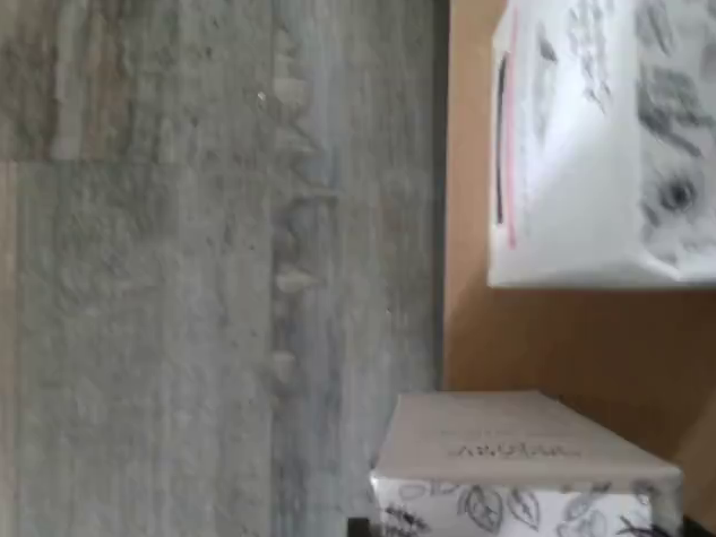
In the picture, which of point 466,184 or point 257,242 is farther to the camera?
point 257,242

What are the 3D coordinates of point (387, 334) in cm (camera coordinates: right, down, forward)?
(1.7, 3.8, 39.2)

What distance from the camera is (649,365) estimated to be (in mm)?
319

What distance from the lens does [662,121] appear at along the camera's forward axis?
0.14 meters

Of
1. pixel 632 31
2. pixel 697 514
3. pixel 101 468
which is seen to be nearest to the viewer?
pixel 632 31

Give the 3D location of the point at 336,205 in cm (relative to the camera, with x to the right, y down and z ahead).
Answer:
(-1.2, -3.7, 39.6)

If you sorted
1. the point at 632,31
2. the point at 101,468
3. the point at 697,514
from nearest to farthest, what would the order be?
the point at 632,31 → the point at 697,514 → the point at 101,468

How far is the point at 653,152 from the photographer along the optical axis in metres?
0.14

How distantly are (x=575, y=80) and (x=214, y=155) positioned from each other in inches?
10.11

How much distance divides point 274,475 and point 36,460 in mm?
133

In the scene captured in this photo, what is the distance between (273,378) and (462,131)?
0.17 m

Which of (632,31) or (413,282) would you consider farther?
(413,282)

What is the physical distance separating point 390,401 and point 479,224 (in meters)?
0.12

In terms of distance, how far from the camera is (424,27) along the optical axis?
1.319ft

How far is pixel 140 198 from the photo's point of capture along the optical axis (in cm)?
39.4

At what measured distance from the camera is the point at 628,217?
5.84 inches

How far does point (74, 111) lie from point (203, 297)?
0.425 feet

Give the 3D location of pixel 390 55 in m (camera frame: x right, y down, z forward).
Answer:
(0.019, -0.124, 0.401)

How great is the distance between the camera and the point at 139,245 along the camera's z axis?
392mm

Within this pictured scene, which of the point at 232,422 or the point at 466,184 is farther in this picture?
the point at 232,422

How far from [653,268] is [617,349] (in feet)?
0.61

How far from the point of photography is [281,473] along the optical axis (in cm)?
38.7

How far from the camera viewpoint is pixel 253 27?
401 mm
